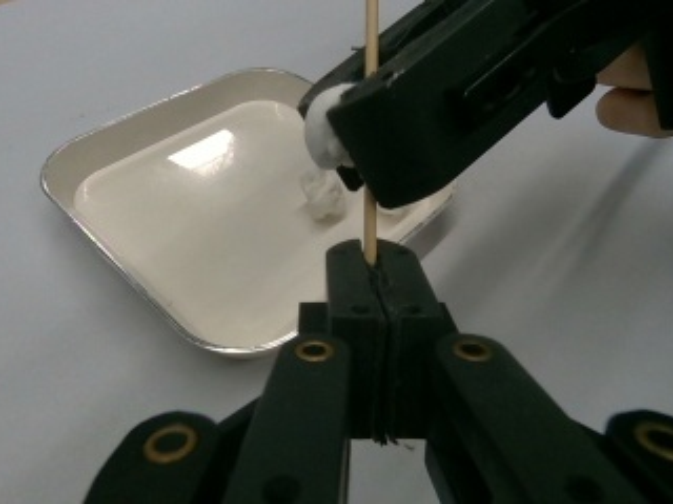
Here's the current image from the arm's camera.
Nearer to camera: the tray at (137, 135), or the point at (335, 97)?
the point at (335, 97)
